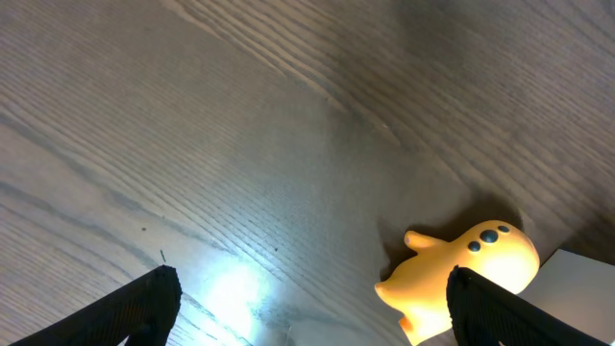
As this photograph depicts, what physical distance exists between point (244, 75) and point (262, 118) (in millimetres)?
48

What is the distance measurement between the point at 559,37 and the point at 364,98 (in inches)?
8.31

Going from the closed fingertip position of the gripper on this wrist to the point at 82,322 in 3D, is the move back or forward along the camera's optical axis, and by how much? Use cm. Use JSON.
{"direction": "back", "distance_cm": 3.5}

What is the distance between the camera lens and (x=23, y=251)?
0.321m

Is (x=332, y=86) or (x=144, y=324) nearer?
(x=144, y=324)

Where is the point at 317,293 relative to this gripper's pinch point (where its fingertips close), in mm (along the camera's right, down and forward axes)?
(9, 90, 224)

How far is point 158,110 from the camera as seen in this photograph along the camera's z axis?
0.320 m

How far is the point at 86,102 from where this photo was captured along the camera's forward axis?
12.63 inches

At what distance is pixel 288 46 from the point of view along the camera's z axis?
320 millimetres

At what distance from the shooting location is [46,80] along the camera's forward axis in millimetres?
321

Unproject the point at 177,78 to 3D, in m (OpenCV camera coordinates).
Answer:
(-0.137, -0.098, 0.320)

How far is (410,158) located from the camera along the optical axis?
319 mm

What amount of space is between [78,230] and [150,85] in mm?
168

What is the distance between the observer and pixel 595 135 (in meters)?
0.317

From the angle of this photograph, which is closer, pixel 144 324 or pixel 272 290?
pixel 144 324

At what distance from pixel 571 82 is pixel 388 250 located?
0.838 ft

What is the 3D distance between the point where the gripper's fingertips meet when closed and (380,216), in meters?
0.235

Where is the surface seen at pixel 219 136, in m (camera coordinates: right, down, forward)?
(-0.092, -0.037, 0.320)

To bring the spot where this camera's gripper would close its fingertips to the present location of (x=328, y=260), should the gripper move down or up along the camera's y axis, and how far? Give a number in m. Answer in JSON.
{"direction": "down", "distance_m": 0.056}

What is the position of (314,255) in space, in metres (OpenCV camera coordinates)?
(0.005, 0.084, 0.319)

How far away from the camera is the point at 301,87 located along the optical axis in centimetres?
32.0

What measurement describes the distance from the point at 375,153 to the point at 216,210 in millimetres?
172

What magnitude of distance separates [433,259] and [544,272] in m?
0.137

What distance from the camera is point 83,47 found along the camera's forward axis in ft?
1.053
